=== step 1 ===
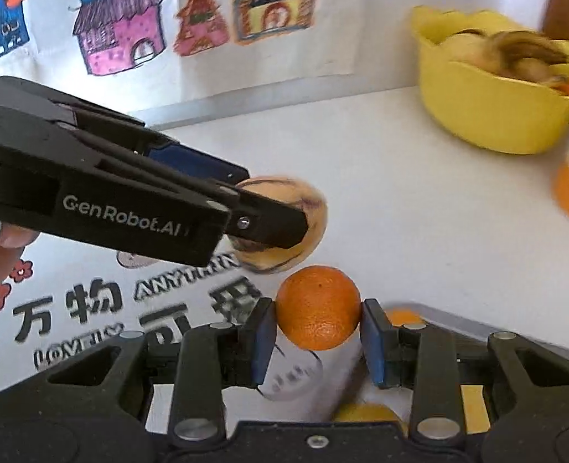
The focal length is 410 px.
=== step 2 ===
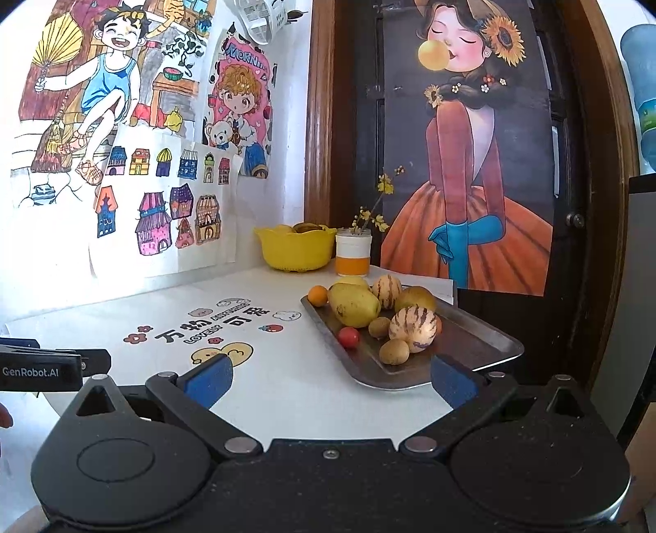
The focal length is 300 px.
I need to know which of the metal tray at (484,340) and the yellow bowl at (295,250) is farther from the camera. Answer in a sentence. The more distant is the yellow bowl.
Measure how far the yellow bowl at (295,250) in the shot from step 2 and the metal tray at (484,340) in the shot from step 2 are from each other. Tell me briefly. 0.460 m or so.
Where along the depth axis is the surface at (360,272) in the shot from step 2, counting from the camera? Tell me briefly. Looks like 0.693 m.
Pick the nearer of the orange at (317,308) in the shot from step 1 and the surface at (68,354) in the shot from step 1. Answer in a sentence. The orange at (317,308) in the shot from step 1 is nearer the lens.
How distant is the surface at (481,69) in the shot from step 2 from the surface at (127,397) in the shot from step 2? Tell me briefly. Estimated: 1.187 m.
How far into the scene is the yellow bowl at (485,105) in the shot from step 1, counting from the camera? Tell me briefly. 0.313 m.
